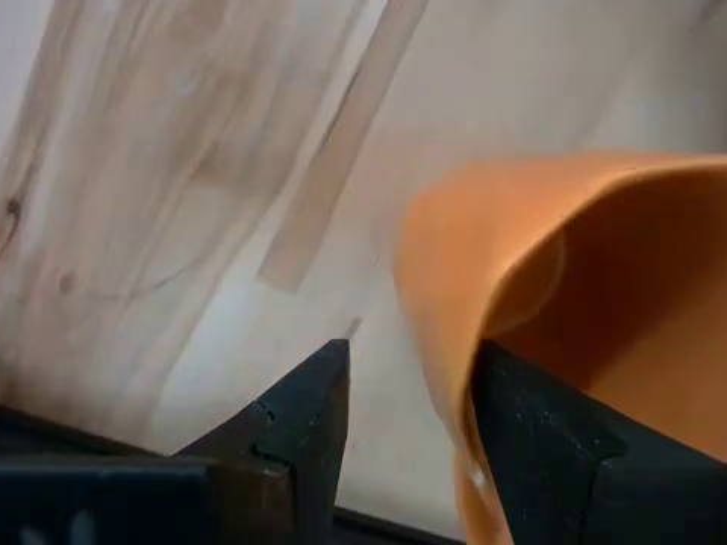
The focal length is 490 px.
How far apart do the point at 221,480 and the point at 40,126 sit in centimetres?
16.5

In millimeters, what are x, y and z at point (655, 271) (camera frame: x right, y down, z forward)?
(84, 0, 139)

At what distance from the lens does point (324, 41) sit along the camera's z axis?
6.37 inches

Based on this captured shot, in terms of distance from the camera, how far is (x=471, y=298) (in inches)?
3.76

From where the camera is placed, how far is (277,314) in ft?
0.620

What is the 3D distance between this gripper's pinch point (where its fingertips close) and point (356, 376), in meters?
0.097

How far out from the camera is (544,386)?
0.260 ft

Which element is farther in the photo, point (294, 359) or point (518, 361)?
point (294, 359)

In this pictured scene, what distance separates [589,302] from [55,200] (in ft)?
0.601

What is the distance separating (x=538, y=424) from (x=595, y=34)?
0.521 ft

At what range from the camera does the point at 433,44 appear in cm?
16.7

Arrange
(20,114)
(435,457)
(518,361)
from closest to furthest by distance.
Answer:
(518,361) < (20,114) < (435,457)

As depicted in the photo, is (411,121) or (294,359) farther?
(294,359)

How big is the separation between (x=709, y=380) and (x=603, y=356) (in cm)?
3.2

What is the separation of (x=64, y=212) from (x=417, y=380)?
0.479ft

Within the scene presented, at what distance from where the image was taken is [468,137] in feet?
0.586

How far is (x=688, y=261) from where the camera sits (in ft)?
0.419

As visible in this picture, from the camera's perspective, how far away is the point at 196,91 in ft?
0.528

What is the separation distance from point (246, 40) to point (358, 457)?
0.170 meters

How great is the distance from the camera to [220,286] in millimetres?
182

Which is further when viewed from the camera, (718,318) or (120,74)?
(120,74)

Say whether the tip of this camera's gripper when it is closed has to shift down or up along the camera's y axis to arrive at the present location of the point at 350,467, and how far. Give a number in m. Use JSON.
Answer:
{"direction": "down", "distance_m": 0.066}

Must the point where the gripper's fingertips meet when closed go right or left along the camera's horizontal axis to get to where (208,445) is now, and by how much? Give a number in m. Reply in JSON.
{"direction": "left", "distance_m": 0.032}

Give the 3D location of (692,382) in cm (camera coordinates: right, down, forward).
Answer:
(8.7, 2.9, 12.7)

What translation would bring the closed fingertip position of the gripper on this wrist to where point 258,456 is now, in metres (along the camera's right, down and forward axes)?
(-0.025, 0.002, -0.050)

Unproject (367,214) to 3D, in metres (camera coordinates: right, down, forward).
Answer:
(0.001, -0.021, 0.182)

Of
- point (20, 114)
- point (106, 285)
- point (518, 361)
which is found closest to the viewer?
point (518, 361)
